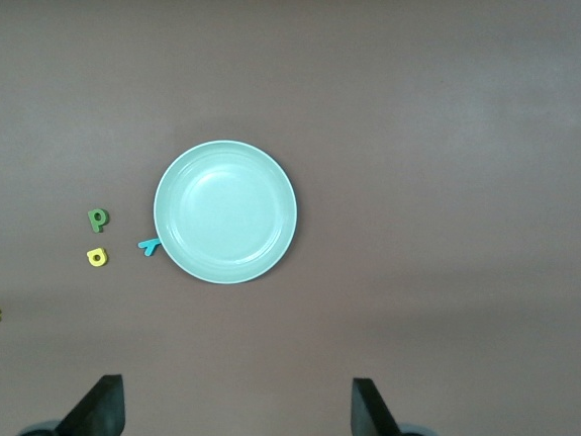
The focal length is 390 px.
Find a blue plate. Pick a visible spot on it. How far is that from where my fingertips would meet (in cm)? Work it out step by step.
Where the fingertips would meet: at (241, 386), depth ≈ 16.4 cm
Blue plate: at (225, 201), depth ≈ 55.8 cm
Ahead = object depth - fingertip depth = 55.8 - 16.4 = 39.4 cm
Right of the fingertips ≈ -4.8 cm
Down from the fingertips ≈ -12.0 cm
Total distance = √(ahead² + right² + down²) = √(39.4² + (-4.8)² + (-12.0)²) = 41.5 cm
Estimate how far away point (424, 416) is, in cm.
60.5
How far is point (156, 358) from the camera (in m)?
0.600
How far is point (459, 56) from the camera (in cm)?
52.8
